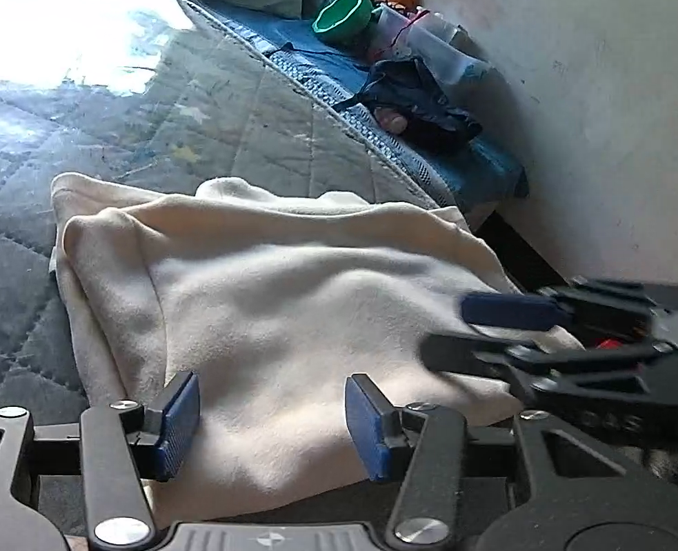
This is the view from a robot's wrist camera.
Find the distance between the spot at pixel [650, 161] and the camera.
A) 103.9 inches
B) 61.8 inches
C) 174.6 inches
B
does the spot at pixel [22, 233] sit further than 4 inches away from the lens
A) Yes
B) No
A
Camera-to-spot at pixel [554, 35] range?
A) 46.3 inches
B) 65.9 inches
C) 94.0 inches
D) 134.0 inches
B
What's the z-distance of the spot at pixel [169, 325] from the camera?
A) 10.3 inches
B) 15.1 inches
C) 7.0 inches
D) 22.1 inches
C
